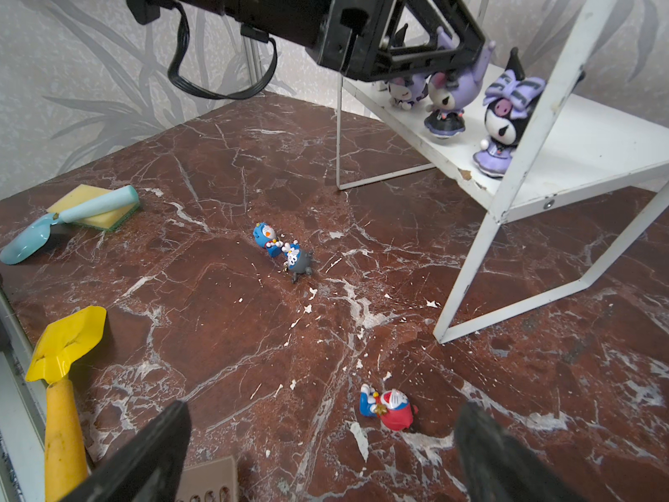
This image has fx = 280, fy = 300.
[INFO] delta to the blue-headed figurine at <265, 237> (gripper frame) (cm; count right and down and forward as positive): -7, 7, 29
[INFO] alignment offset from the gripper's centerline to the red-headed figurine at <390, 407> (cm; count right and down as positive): 6, 12
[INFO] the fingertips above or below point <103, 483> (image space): above
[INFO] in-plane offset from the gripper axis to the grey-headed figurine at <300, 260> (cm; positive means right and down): -2, 8
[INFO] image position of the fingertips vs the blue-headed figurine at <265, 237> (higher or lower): lower
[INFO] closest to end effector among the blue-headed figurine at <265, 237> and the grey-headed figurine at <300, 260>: grey-headed figurine
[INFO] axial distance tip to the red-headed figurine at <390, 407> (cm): 9
